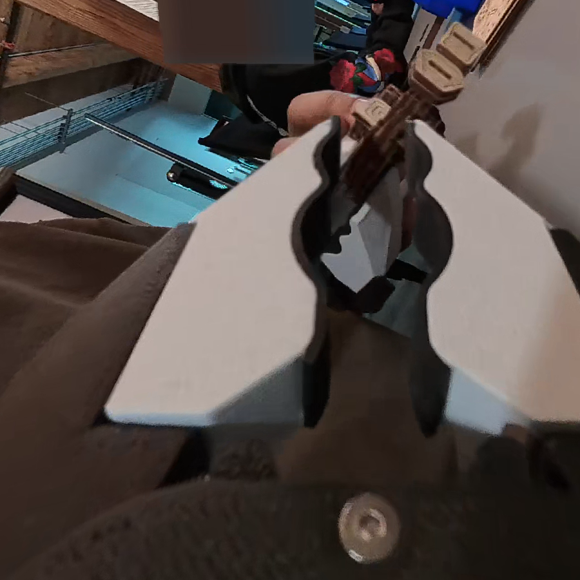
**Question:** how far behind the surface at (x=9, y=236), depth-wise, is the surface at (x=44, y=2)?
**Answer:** About 60.3 in.

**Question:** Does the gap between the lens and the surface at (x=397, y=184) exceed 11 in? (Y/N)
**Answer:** N.

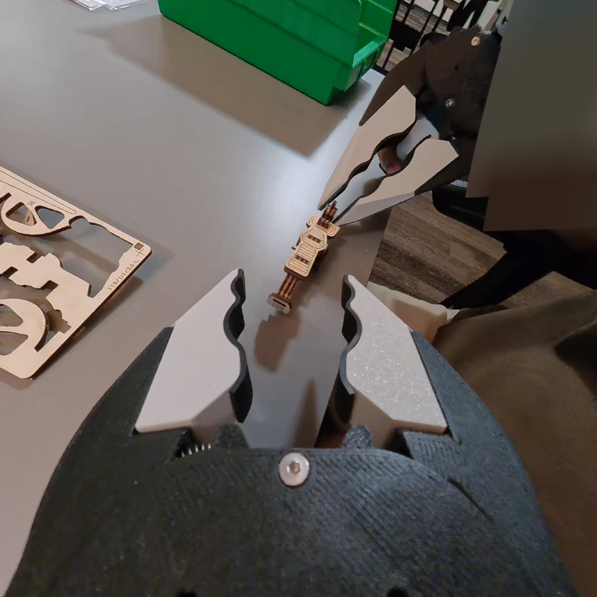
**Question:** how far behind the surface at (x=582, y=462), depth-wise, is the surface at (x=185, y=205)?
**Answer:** About 2.8 in.

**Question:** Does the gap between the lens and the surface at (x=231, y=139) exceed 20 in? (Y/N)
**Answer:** N.

